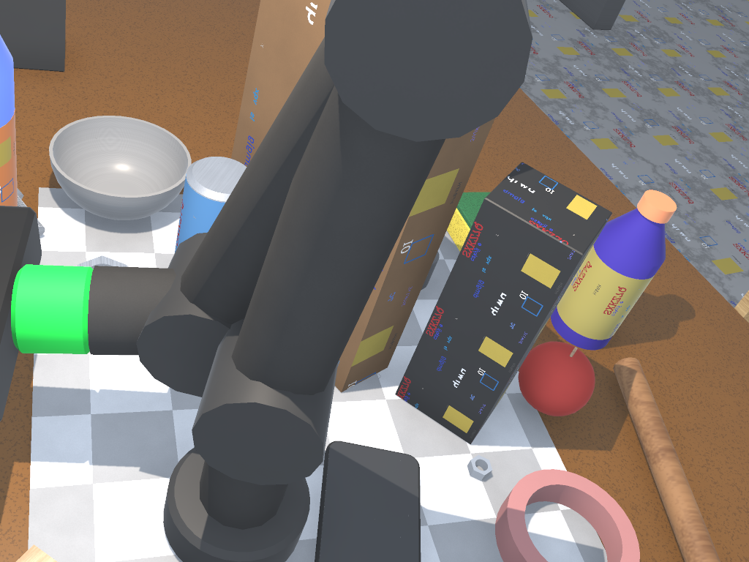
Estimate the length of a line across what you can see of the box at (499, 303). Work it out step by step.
Real size ≈ 7.6 cm
Endpoints: (449, 273), (542, 329)
Size in pixels = sqrt((542 - 449)^2 + (329 - 273)^2) = 109 px
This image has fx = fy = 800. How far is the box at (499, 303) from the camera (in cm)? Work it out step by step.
Depth = focal length * real size / size in pixels = 800 * 7.6 / 109 = 55.8 cm
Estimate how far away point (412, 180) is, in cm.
32.9
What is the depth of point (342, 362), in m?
0.635
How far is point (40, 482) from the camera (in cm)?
52.6
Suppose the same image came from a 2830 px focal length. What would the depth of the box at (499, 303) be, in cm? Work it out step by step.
Depth = focal length * real size / size in pixels = 2830 * 7.6 / 109 = 197.3 cm
